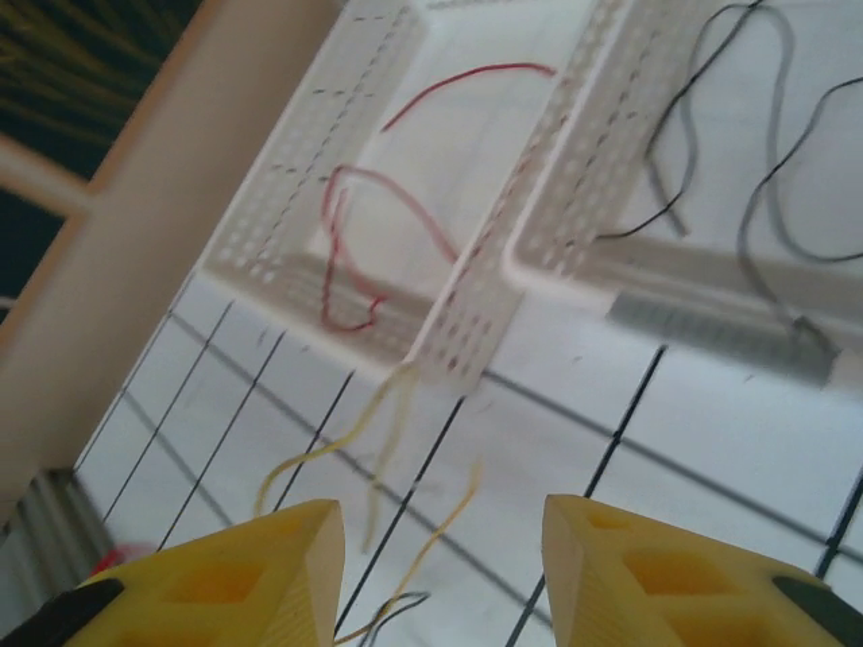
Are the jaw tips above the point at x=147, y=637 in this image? yes
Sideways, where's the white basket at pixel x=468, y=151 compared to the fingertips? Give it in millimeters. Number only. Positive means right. 26
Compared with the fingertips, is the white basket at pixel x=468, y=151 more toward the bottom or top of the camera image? top
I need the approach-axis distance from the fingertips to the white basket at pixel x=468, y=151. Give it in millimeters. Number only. 376
